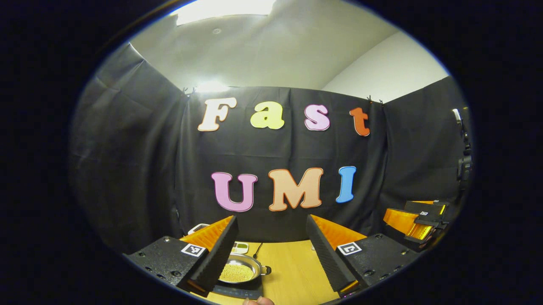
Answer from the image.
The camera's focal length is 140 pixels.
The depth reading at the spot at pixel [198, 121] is 872 millimetres.
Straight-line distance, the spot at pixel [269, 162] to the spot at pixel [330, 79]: 1957 millimetres.
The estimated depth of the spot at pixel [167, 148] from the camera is 748 millimetres.
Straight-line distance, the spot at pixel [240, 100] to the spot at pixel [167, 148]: 665 millimetres.
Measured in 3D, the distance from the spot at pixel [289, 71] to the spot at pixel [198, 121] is 1620 millimetres.
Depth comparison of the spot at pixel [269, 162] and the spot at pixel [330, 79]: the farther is the spot at pixel [330, 79].
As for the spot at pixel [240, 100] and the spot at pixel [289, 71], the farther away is the spot at pixel [289, 71].
